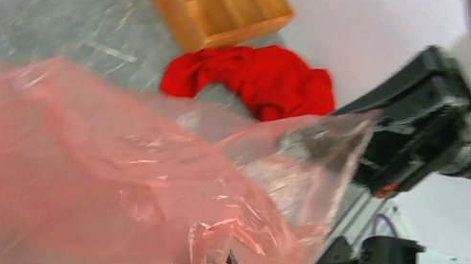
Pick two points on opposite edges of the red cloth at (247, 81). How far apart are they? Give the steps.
Real size ≈ 10.0 cm
Edges: (247, 47), (247, 108)
Size in the image = 108 − 47 = 61 px
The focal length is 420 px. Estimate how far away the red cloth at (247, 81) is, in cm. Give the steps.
Distance from the camera = focal length × real size / size in the image = 420 × 10.0 / 61 = 68.9 cm
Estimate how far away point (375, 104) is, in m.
0.297
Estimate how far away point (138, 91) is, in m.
0.527
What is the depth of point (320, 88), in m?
0.717
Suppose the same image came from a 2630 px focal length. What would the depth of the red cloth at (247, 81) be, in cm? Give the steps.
Distance from the camera = focal length × real size / size in the image = 2630 × 10.0 / 61 = 431.1 cm
